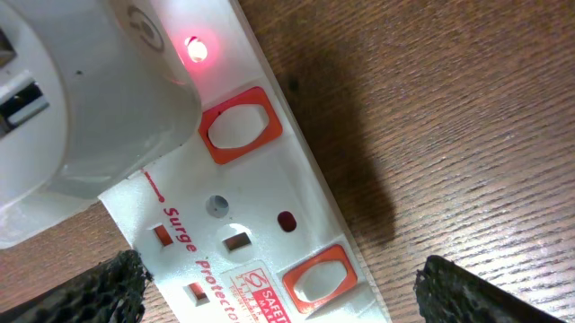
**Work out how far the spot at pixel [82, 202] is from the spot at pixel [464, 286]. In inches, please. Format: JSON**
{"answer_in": 3.7}

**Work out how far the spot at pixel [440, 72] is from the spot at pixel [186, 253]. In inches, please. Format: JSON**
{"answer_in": 4.0}

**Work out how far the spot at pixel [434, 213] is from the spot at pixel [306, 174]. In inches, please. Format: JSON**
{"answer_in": 2.1}

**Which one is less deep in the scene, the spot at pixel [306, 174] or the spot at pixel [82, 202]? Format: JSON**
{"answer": "spot at pixel [82, 202]"}

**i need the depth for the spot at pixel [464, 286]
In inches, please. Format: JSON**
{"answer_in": 2.9}

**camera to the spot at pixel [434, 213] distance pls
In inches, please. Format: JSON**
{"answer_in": 4.2}

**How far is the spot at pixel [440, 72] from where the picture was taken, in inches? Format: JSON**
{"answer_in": 3.7}

